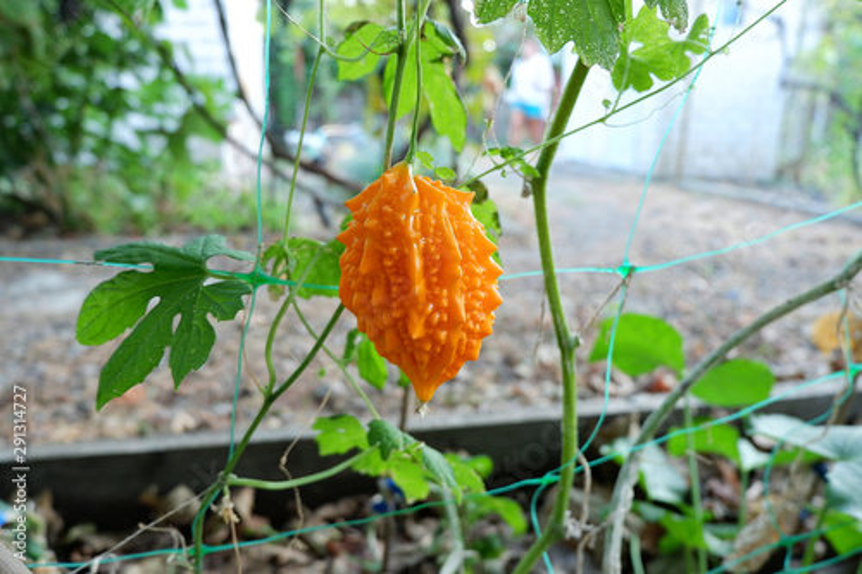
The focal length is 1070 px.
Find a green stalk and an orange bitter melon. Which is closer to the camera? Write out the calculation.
Green stalk: at (247, 440), depth ≈ 50.1 cm
Orange bitter melon: at (419, 276), depth ≈ 40.7 cm
Compare the depths: 40.7 < 50.1
Answer: orange bitter melon
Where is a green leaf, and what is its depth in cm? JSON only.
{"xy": [159, 321], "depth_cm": 47.1}
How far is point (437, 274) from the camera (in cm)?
41.2
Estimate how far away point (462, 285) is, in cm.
41.6
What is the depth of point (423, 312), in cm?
40.5
